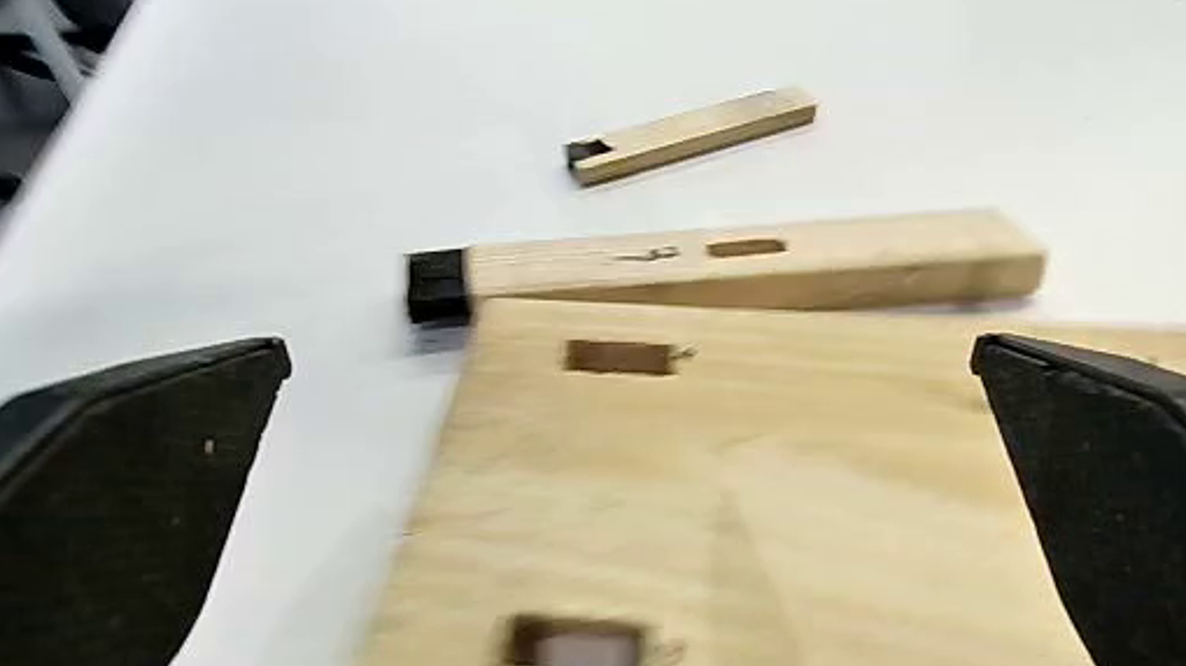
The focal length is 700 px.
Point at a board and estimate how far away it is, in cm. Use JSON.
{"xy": [949, 254], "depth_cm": 26.3}
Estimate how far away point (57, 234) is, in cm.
33.7
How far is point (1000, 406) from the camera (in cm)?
9.3
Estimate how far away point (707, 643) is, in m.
0.157
